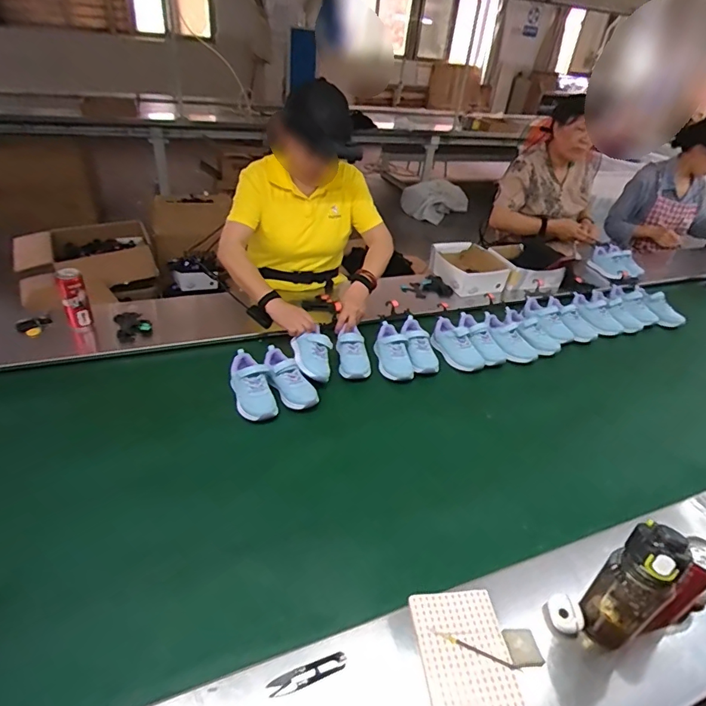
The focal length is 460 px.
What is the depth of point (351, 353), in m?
1.145
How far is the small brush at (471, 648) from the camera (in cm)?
63.4
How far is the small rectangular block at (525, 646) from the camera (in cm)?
64.3
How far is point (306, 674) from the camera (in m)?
0.595
